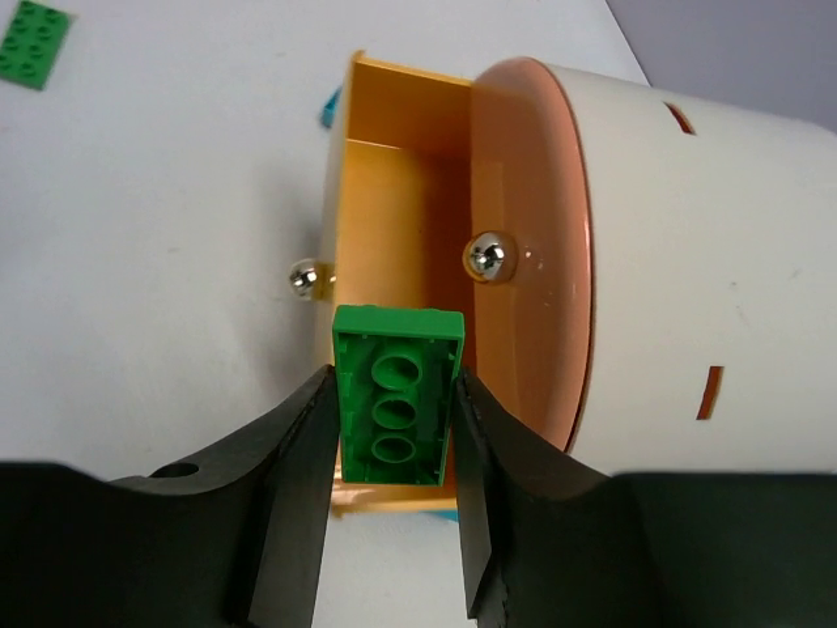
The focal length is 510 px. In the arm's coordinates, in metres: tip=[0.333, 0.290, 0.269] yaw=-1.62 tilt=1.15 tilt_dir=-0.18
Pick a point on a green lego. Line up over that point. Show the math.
Green lego: at (396, 356)
Going straight down, the gripper lands at: (397, 378)
Error right in the picture ≈ -0.005 m
Error up in the picture ≈ 0.004 m
Picture right, in the arm's axes = (cos(yaw), sin(yaw)) = (cos(-1.62), sin(-1.62)) = (-0.049, -0.999)
Picture up, in the arm's axes = (-sin(yaw), cos(yaw)) = (0.999, -0.049)
Move = error right × picture right + error up × picture up = -0.005 × (-0.049, -0.999) + 0.004 × (0.999, -0.049) = (0.004, 0.005) m
Goal = tip + move = (0.333, 0.290) + (0.004, 0.005) = (0.337, 0.295) m
Distance to move = √(0.004² + 0.005²) = 0.006 m
Lined up already (within 0.02 m)? 0.006 < 0.02, so yes
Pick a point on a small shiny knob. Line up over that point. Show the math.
Small shiny knob: at (489, 255)
Going straight down, the gripper lands at: (397, 378)
Error right in the picture ≈ 0.046 m
Error up in the picture ≈ 0.057 m
Picture right, in the arm's axes = (cos(yaw), sin(yaw)) = (cos(-1.62), sin(-1.62)) = (-0.049, -0.999)
Picture up, in the arm's axes = (-sin(yaw), cos(yaw)) = (0.999, -0.049)
Move = error right × picture right + error up × picture up = 0.046 × (-0.049, -0.999) + 0.057 × (0.999, -0.049) = (0.055, -0.049) m
Goal = tip + move = (0.333, 0.290) + (0.055, -0.049) = (0.388, 0.241) m
Distance to move = √(0.055² + (-0.049)²) = 0.074 m
Lined up already (within 0.02 m)? 0.074 ≥ 0.02, so no
